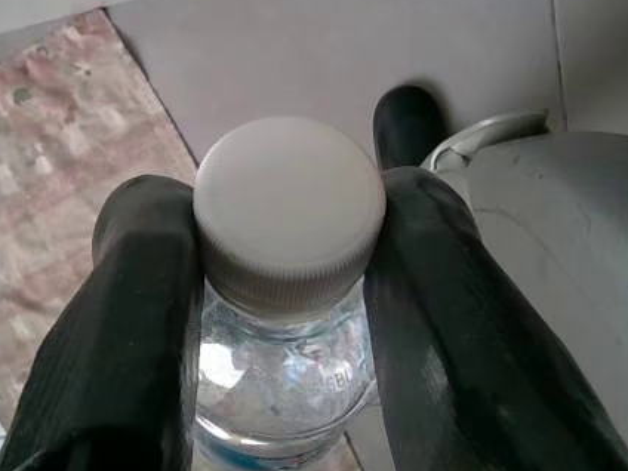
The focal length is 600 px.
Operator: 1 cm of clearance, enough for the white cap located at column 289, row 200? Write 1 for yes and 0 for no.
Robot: 0
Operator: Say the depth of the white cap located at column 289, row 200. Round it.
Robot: approximately 0.08 m
